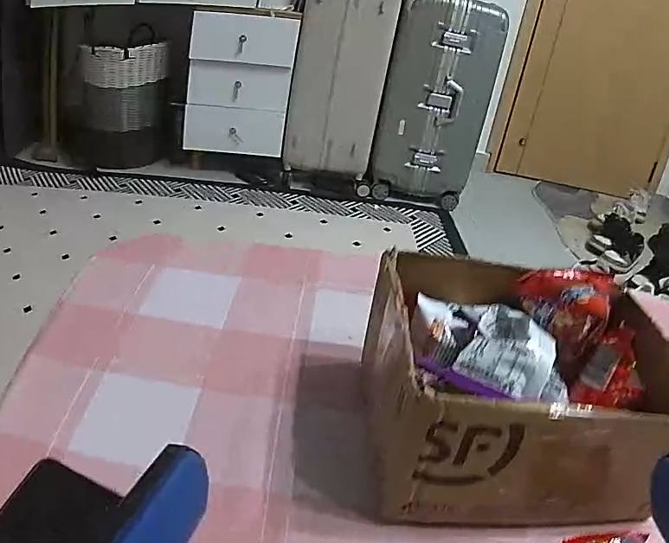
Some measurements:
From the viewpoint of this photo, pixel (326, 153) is 2.1m away.
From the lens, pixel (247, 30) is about 1.9m away.
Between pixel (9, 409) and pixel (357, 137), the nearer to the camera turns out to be pixel (9, 409).
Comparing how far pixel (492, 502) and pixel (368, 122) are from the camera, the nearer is pixel (492, 502).
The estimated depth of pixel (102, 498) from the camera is 0.3m.
